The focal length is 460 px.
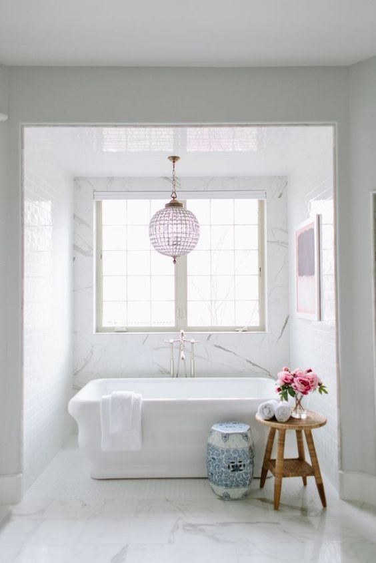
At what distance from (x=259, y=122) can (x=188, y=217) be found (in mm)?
1099

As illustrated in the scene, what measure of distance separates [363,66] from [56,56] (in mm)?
1925

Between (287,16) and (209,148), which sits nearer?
(287,16)

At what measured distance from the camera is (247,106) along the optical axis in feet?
9.89

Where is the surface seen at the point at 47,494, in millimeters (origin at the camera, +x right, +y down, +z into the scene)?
(-950, 1435, 3107)

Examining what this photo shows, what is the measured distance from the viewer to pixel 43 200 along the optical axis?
12.0 feet

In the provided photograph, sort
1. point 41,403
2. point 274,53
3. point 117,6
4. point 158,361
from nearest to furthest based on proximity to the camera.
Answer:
1. point 117,6
2. point 274,53
3. point 41,403
4. point 158,361

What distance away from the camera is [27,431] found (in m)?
3.19

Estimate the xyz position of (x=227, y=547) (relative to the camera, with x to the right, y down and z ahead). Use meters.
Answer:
(0.21, 1.41, 2.43)

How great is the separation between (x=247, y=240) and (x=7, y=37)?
2.86 meters

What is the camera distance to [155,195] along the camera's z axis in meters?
4.59

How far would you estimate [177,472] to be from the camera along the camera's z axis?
3373mm

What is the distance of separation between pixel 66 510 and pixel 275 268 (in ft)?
9.30

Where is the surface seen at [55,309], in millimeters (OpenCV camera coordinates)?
(-1128, 242, 3932)

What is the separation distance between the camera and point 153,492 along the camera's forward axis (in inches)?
124

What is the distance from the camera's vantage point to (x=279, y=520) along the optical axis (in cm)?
273

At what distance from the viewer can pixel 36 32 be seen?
2.55m

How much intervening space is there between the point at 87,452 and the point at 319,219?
2.43 m

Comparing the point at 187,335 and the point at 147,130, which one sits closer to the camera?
the point at 147,130

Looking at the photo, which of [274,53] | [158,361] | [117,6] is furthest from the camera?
[158,361]

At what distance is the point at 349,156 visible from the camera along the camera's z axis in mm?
3029

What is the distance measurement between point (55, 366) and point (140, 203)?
1853mm

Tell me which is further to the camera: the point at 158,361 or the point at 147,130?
the point at 158,361
